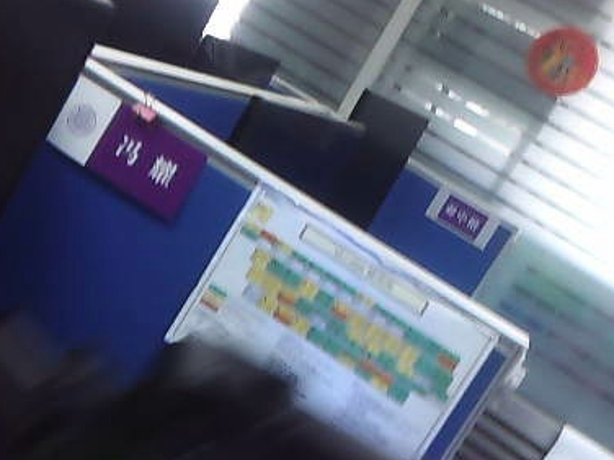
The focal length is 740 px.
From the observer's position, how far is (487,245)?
6.304 ft

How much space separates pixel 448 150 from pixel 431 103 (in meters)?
0.134

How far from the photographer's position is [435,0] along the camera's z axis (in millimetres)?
1924

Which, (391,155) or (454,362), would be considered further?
(391,155)

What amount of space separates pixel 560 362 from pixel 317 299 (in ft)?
4.235

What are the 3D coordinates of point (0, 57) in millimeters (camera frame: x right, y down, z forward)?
(-211, -119, 517)

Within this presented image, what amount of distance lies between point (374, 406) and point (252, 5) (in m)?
1.575

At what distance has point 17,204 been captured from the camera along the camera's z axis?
88.0 centimetres

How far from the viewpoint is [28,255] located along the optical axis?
2.889 ft

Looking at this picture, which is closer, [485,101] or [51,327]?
[51,327]

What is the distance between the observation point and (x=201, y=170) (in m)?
0.811

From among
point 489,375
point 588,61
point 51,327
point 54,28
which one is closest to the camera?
point 54,28

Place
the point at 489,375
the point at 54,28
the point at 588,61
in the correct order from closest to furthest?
the point at 54,28 → the point at 489,375 → the point at 588,61

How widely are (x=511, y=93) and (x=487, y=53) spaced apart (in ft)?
0.409

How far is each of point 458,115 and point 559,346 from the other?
64.6cm

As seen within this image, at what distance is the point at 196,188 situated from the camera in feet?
2.671

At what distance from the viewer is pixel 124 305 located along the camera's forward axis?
84.8cm

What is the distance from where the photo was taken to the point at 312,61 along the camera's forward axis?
2078mm

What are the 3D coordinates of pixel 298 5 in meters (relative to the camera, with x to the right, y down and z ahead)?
(-0.025, -0.633, 2.065)

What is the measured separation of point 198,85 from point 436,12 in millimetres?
966

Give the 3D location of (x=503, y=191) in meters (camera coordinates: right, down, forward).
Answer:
(0.508, -0.099, 1.894)

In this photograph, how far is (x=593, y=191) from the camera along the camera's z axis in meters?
1.825

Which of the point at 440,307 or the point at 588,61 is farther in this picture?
the point at 588,61
